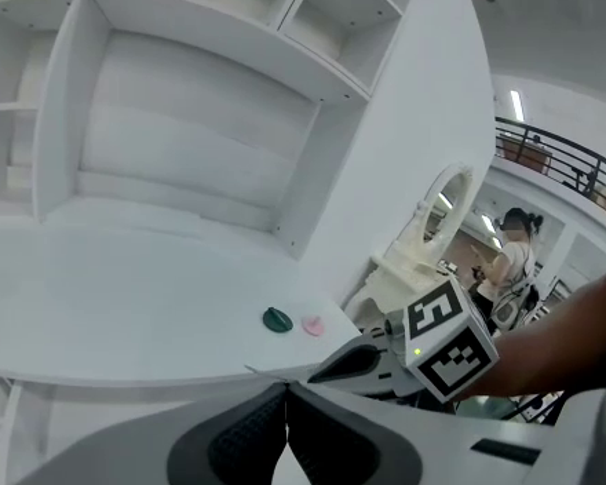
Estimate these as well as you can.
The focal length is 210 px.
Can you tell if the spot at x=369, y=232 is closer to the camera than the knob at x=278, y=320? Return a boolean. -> False
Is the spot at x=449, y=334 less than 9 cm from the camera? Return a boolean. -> False
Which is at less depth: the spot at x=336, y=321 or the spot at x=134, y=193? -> The spot at x=336, y=321.
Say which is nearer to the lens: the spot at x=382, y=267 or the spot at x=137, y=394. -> The spot at x=137, y=394.
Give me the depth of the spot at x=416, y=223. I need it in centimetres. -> 128.2 cm.
